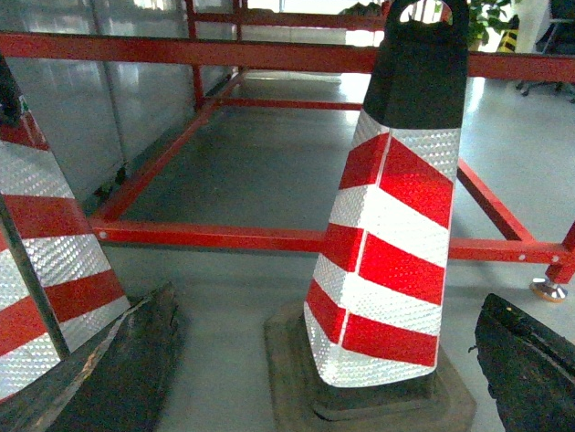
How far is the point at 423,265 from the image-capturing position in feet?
1.70

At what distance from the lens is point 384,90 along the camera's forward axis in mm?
438

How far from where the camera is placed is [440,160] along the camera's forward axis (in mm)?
458

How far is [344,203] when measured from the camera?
54.5cm

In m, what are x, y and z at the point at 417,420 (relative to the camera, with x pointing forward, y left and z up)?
(0.617, -0.223, -0.351)

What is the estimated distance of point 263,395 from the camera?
0.68 meters

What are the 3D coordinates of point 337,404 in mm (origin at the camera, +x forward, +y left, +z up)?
(611, -84, -318)

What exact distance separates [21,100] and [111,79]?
0.86 m

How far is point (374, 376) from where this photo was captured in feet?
1.94

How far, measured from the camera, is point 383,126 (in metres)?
0.44

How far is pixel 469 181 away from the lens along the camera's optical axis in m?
1.21

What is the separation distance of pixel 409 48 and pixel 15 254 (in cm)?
51.4

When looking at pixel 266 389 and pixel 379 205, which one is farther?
pixel 266 389

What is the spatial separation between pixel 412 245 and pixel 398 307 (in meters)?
0.10

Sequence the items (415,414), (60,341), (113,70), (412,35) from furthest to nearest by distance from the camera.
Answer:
(113,70) > (415,414) > (60,341) > (412,35)

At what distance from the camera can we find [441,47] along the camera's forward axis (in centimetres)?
41.2

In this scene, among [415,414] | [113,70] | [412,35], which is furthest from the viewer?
[113,70]

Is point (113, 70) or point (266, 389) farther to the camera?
point (113, 70)

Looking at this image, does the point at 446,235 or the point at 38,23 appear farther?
the point at 38,23

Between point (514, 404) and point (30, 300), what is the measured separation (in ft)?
1.81

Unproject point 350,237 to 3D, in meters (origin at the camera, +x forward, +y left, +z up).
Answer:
(0.515, -0.089, -0.031)

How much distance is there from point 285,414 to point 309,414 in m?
0.04

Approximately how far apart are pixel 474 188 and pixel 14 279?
118.8 cm
